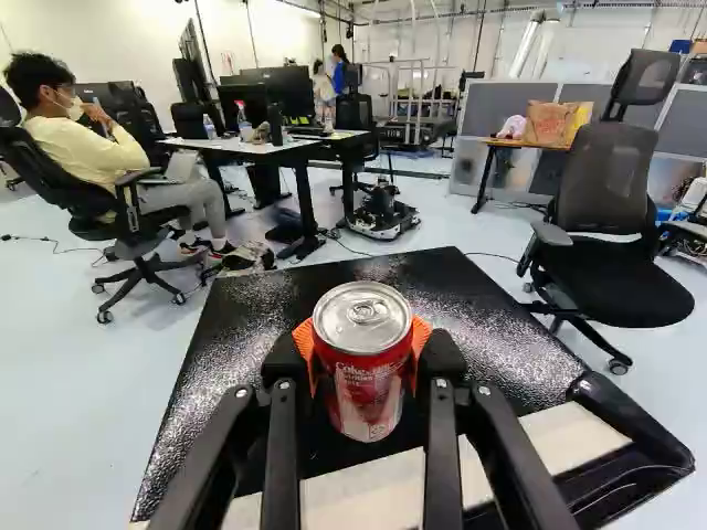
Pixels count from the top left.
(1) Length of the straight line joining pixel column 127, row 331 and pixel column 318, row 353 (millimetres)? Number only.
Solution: 1839
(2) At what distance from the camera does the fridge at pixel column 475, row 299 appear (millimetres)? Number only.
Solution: 407
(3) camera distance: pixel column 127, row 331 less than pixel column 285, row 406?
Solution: No
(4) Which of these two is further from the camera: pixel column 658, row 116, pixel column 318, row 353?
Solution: pixel column 658, row 116
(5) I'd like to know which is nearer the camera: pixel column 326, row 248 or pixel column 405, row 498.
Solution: pixel column 405, row 498
